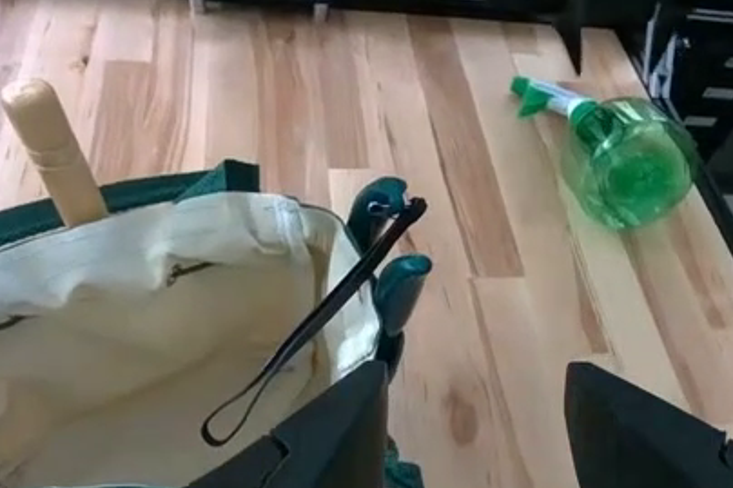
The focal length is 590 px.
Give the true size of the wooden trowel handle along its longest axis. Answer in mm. Around 56 millimetres long.
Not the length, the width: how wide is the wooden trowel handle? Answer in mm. About 17 millimetres, judging by the image.
